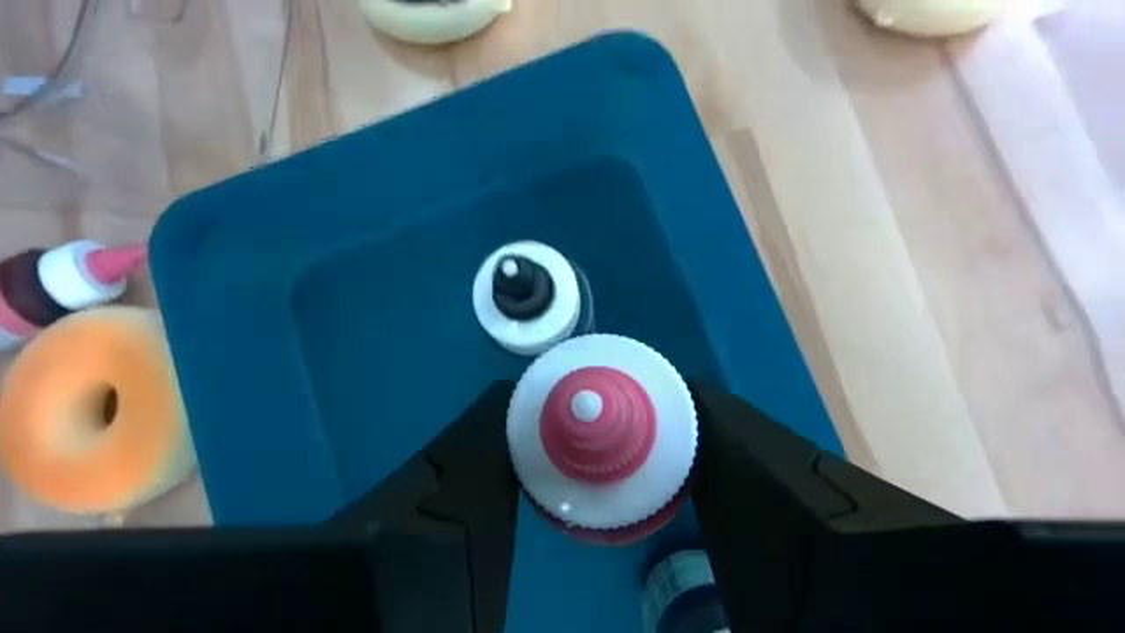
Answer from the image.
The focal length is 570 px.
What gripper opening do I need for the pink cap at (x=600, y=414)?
1.6 cm
